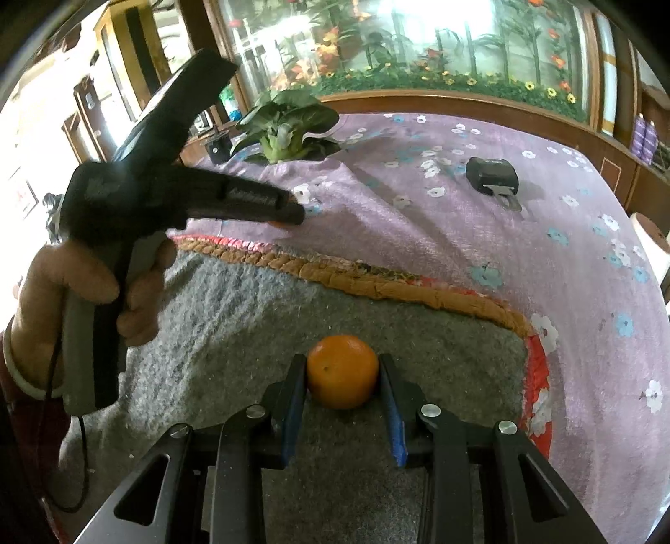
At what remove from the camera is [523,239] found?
0.538ft

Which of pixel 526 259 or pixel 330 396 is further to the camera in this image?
pixel 526 259

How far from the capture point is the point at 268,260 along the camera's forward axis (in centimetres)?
18.6

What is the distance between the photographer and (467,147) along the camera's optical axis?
0.289 metres

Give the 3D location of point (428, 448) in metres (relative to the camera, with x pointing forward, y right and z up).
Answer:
(0.065, 0.027, -0.045)

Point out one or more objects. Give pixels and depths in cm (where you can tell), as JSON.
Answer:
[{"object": "grey mat", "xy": [251, 318], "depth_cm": 16.1}, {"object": "table", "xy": [391, 198]}]

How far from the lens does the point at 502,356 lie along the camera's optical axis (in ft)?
0.340

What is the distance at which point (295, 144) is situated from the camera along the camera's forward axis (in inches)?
11.64

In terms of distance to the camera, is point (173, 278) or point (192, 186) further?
point (173, 278)

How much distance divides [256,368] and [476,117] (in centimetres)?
119.3

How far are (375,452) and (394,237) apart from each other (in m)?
0.144

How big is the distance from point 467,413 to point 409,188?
8.32 inches

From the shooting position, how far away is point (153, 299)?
0.115 m

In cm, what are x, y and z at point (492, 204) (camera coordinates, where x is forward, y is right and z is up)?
(19.7, 14.3, 8.7)

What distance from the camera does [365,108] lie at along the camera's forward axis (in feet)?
3.070

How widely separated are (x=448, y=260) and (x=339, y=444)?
0.128 meters

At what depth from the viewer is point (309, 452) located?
0.345 feet

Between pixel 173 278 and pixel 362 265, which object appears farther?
pixel 173 278
